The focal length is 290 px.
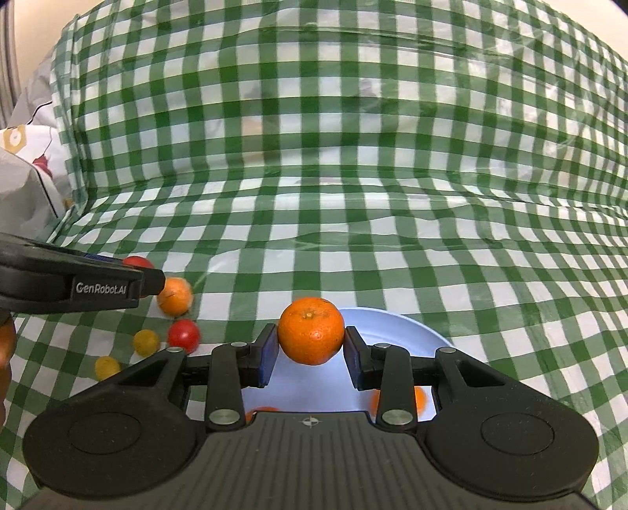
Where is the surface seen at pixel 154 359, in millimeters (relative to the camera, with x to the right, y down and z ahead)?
(-50, 31, 81)

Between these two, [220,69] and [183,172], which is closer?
[220,69]

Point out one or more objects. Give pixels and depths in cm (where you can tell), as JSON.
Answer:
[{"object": "red tomato", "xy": [135, 262]}, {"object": "mandarin", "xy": [310, 330], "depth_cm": 12.9}, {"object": "plate", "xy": [391, 330], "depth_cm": 23.5}]

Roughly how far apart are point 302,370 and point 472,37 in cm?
54.2

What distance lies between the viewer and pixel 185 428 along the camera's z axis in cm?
5.0

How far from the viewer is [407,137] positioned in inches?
16.67

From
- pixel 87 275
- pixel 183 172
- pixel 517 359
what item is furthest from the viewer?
pixel 183 172

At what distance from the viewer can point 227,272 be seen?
30.8 cm

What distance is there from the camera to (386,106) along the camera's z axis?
0.398 metres

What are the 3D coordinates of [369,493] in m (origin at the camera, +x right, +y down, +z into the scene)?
(0.009, 0.038, 0.036)

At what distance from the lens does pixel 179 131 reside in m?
0.413

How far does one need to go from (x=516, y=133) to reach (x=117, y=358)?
66.3 cm

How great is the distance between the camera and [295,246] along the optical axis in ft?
1.095

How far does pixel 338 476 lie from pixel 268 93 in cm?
46.2

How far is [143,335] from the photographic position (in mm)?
234

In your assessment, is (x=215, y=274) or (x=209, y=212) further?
(x=209, y=212)

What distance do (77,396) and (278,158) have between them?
44.6 cm

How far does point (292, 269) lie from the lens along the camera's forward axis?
30.8 cm
